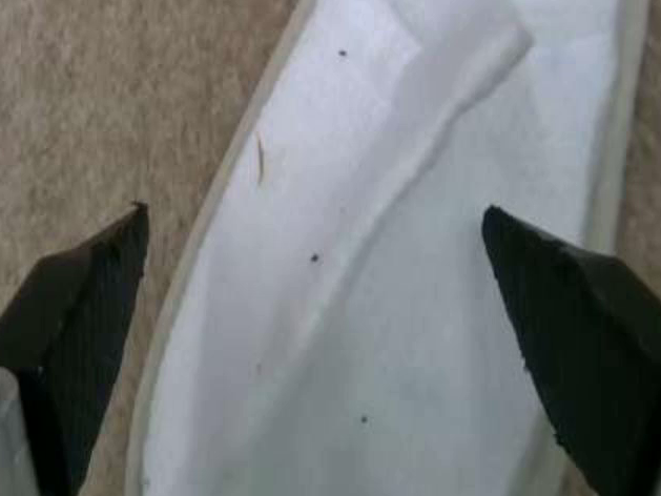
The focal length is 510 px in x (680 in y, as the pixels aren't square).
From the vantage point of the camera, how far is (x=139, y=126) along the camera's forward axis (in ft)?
0.606

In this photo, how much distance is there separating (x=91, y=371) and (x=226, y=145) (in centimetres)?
9.3

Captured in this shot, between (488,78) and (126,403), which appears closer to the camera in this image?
(488,78)

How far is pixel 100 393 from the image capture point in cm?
9.8

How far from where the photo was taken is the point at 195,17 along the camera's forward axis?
0.188 meters

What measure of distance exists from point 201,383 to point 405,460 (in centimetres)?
5.3

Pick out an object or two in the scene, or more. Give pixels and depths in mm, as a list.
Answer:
- white slipper (420, 283): 129 mm

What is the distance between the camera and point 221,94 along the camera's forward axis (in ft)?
0.587

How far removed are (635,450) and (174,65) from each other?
6.47 inches

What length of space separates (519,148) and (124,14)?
15.4 centimetres

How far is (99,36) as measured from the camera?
0.198 m

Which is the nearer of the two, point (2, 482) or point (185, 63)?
point (2, 482)

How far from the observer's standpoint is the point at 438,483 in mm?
123

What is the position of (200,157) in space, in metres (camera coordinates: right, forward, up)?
(-0.046, 0.176, 0.024)

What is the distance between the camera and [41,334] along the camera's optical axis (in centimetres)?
8.0

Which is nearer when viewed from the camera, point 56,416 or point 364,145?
point 56,416

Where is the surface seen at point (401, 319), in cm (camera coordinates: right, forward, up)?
(1.7, 12.8, -1.3)

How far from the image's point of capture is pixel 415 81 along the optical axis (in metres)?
0.138
